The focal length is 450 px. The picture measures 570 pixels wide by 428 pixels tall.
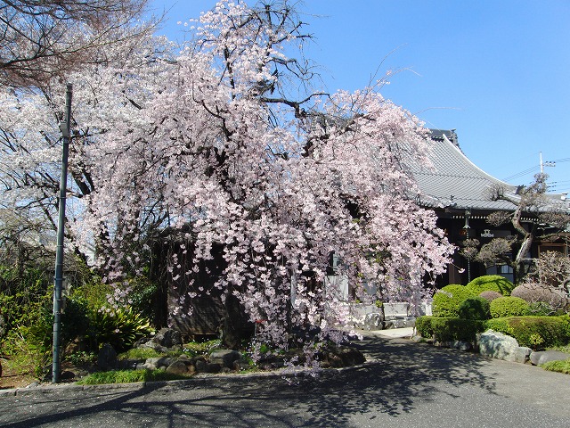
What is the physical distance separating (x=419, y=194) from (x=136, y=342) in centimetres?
689

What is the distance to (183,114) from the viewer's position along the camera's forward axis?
7762mm

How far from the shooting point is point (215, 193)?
7117 millimetres

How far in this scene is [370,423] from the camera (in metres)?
6.05

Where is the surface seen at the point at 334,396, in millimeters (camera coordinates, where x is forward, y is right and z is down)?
(7227, 797, 2936)

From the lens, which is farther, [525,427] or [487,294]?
[487,294]

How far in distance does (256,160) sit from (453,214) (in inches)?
430

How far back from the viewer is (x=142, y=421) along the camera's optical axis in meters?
6.09

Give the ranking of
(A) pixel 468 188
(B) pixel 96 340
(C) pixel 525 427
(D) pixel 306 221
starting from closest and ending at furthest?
(C) pixel 525 427
(D) pixel 306 221
(B) pixel 96 340
(A) pixel 468 188

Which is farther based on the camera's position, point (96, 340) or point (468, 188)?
point (468, 188)

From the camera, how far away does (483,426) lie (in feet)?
19.3

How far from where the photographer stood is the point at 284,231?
6.92 meters

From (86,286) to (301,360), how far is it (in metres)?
5.56

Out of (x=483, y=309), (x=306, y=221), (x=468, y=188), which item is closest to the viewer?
(x=306, y=221)

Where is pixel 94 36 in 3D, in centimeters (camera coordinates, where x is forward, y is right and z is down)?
(795, -337, -315)

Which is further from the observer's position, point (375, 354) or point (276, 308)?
point (375, 354)

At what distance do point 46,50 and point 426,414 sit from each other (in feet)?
25.5

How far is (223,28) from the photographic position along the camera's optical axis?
8242 mm

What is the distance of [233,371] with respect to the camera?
8.49m

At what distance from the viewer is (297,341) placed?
32.4 ft

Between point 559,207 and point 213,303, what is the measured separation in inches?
476

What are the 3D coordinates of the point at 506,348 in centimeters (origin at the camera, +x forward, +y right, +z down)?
(1027, 507, 307)

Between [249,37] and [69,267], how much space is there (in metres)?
7.13
